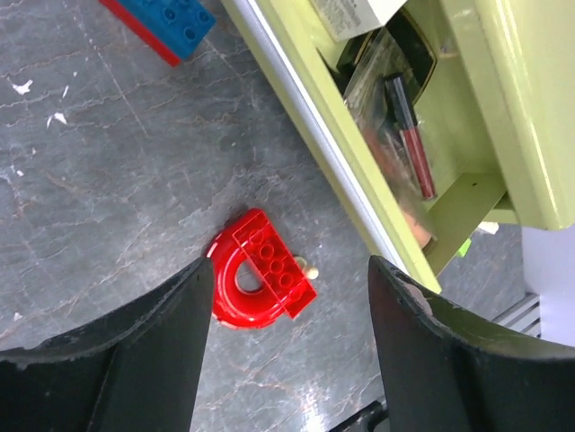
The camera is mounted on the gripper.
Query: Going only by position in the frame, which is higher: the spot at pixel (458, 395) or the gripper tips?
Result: the gripper tips
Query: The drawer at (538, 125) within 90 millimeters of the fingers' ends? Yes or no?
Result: no
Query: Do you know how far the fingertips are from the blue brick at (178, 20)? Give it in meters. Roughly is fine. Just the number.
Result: 0.19
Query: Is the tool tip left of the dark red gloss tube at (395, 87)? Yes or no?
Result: yes
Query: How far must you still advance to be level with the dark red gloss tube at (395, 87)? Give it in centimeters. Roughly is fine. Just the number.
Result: 15
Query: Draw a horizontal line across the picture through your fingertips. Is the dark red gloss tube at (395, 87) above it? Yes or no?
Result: yes
